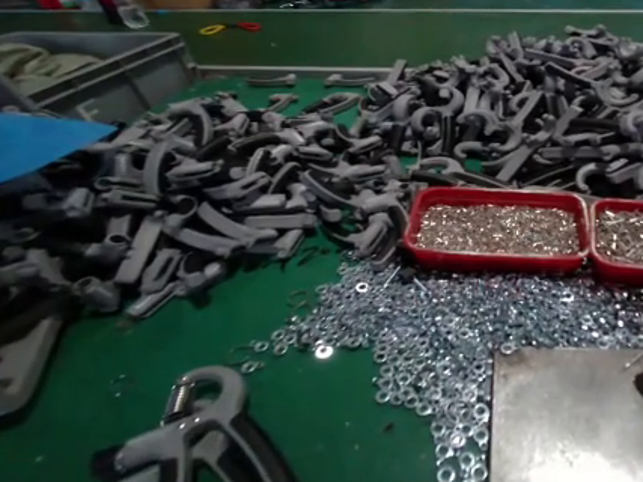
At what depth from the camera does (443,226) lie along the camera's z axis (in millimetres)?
558

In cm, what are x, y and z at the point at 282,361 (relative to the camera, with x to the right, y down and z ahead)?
(-2.5, 14.5, 54.0)

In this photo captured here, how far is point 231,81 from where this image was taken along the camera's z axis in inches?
42.64

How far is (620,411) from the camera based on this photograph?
0.386 meters

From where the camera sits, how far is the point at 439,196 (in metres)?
0.562

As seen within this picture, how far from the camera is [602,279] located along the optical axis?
1.525 ft

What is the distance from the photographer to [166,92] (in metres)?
1.124

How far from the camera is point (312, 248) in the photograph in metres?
0.643

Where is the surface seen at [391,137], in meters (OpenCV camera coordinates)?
(0.100, -0.211, 0.735)

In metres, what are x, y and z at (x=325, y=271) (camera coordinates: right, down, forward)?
(0.010, 0.044, 0.609)

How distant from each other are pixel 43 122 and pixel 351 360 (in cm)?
48.3

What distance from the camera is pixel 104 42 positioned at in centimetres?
115.9

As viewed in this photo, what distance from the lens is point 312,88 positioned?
40.04 inches
